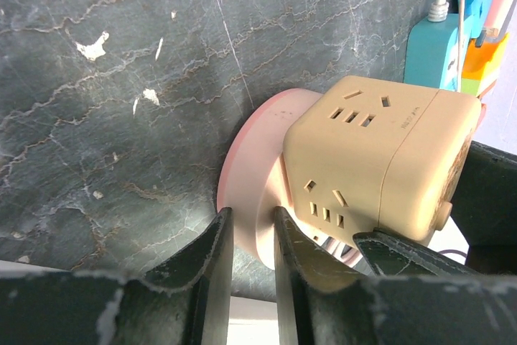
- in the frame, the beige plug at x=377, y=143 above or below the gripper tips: Above
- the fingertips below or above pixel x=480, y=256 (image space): Above
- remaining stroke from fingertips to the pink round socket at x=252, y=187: 6 mm
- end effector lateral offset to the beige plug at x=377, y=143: Right: 45 mm
